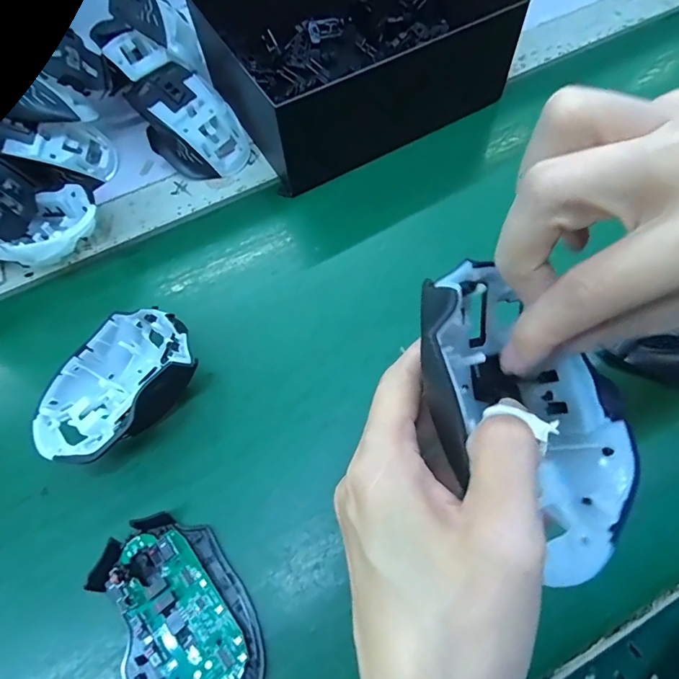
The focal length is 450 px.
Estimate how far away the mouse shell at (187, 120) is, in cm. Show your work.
Edge pixels: (157, 70), (226, 177)
Physical size ~ 11.4 cm
Size in pixels = sqrt((226 - 157)**2 + (177 - 70)**2) = 127 px
Depth = focal length * physical size / size in pixels = 450 * 11.4 / 127 = 40.4 cm
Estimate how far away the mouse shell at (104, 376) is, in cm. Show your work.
Edge pixels: (180, 320), (47, 460)
Physical size ~ 13.0 cm
Size in pixels = sqrt((180 - 47)**2 + (460 - 320)**2) = 193 px
Depth = focal length * physical size / size in pixels = 450 * 13.0 / 193 = 30.3 cm
